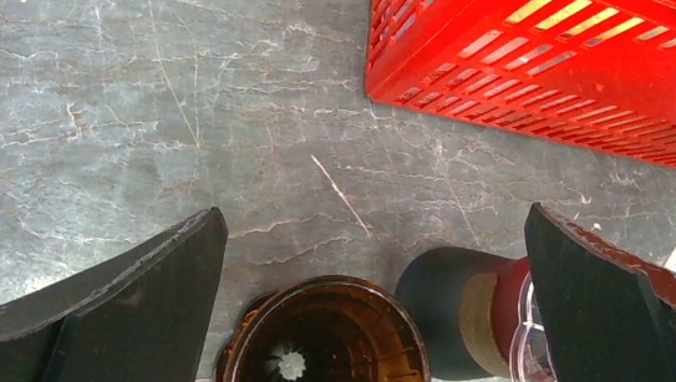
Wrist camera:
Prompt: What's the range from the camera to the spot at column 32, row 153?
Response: 31.8 cm

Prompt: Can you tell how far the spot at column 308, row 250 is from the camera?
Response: 36.0 cm

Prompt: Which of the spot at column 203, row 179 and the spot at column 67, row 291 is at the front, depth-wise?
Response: the spot at column 67, row 291

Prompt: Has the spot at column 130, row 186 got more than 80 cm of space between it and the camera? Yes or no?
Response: no

